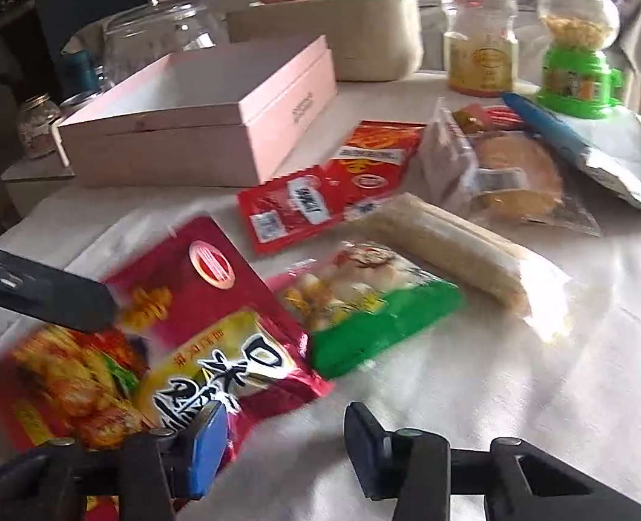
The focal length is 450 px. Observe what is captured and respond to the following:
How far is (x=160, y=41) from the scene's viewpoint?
29.61 inches

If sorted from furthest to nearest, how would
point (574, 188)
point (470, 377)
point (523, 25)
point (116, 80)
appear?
1. point (523, 25)
2. point (116, 80)
3. point (574, 188)
4. point (470, 377)

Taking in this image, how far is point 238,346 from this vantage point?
15.9 centimetres

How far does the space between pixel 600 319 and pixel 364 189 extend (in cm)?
17.0

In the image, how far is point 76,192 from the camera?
1.248 feet

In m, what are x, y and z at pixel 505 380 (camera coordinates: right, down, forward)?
(0.079, 0.048, 0.174)

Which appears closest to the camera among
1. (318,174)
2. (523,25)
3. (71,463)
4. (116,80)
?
(71,463)

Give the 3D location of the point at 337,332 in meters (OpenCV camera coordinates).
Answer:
(0.007, 0.029, 0.183)

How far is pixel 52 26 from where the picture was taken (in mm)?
1671

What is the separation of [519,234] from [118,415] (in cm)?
22.9

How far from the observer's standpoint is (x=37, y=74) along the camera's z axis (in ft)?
5.831

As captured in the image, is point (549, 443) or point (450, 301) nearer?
point (549, 443)

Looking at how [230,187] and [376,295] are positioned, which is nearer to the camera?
[376,295]

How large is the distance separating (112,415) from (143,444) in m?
0.074

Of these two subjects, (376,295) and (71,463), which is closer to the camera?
(71,463)

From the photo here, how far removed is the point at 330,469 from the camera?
0.498 ft

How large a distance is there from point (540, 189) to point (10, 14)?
8.051 ft

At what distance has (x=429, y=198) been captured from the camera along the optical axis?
0.290m

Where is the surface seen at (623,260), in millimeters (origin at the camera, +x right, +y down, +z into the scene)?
(179, -5, 223)

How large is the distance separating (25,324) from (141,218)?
0.118 meters

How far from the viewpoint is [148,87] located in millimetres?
460

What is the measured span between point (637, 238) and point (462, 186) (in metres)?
0.124

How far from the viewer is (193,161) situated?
1.082ft
